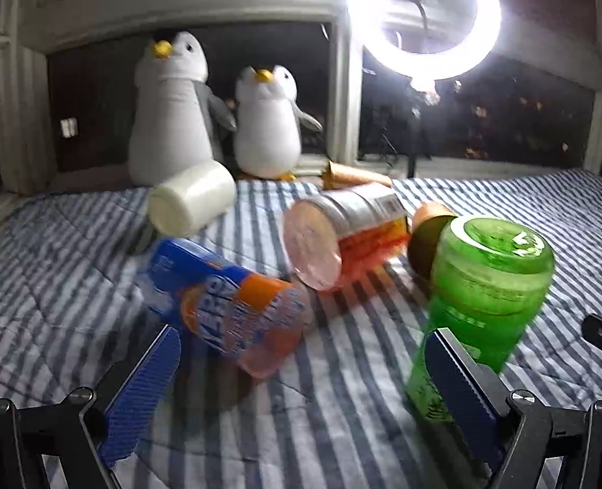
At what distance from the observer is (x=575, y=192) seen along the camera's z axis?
1.818 feet

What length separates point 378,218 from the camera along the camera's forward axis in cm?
29.2

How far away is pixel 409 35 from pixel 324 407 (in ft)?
2.204

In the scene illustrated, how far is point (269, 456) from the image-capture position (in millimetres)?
164

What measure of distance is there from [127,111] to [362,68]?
0.521 metres

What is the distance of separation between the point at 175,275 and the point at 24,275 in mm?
264

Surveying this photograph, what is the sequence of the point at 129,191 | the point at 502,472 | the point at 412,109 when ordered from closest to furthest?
the point at 502,472, the point at 129,191, the point at 412,109

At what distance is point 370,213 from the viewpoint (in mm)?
289

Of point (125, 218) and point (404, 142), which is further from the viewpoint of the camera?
point (404, 142)

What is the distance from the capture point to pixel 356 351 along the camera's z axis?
0.242 m

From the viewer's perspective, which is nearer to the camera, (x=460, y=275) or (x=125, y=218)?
(x=460, y=275)

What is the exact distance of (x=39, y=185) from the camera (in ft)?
1.952

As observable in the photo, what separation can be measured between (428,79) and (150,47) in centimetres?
51.6

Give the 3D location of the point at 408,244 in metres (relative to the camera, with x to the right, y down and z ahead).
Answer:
(0.108, 0.000, 0.316)

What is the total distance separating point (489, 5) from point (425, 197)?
0.384 metres

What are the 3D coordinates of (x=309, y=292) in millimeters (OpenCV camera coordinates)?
(8, 45, 309)

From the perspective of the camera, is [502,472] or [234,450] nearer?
[502,472]

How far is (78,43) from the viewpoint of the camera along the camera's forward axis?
0.489 meters

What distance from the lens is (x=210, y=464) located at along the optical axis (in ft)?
0.509

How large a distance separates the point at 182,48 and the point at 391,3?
1.332 ft

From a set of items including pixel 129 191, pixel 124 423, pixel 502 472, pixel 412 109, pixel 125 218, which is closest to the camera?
pixel 502 472

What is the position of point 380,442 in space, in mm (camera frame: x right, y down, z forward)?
(48, 122, 171)

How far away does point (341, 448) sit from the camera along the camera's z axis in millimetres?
169
